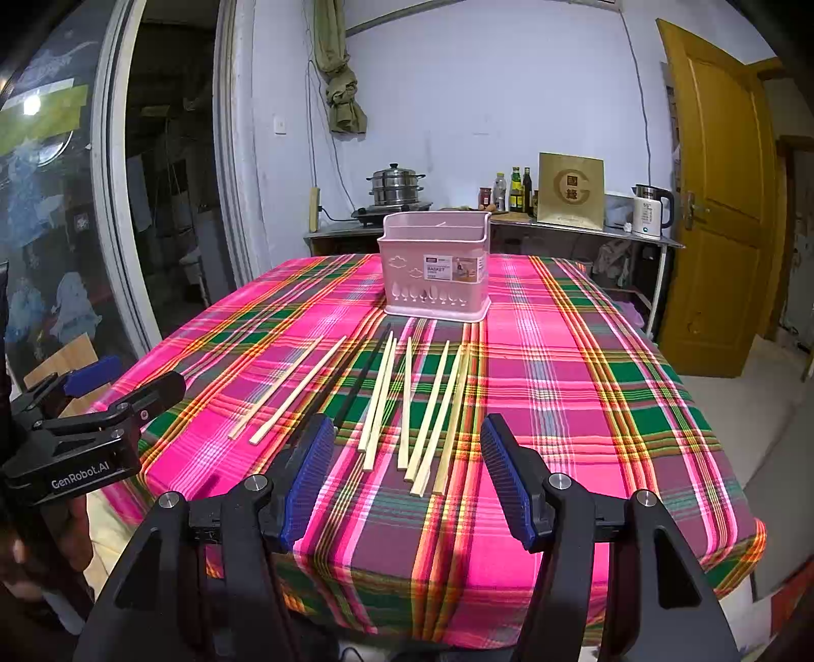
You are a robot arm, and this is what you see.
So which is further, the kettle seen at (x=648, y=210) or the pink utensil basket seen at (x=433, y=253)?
the kettle
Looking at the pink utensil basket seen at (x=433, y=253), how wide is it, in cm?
about 14.4 centimeters
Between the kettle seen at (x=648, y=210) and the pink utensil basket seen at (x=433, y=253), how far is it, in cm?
about 121.8 centimeters
